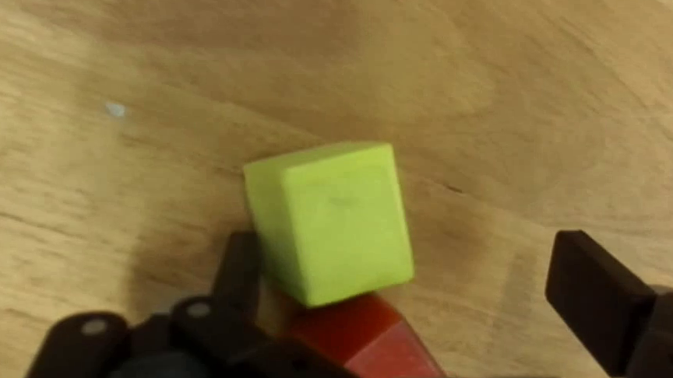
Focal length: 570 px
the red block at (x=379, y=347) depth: 0.140 meters.
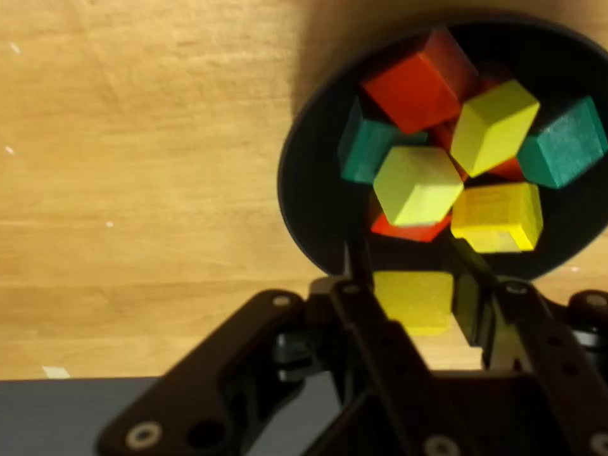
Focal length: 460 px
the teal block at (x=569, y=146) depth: 0.216 meters.
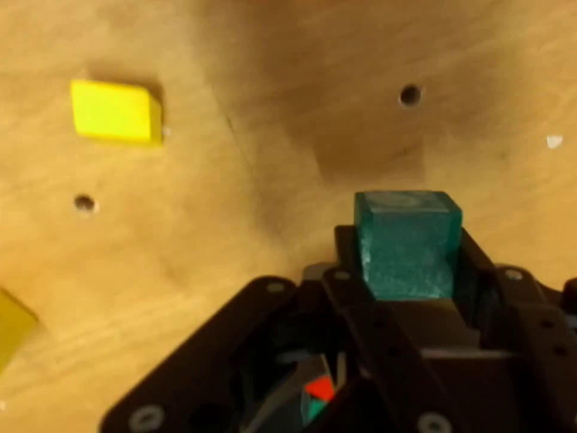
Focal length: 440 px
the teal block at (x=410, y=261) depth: 0.145 meters.
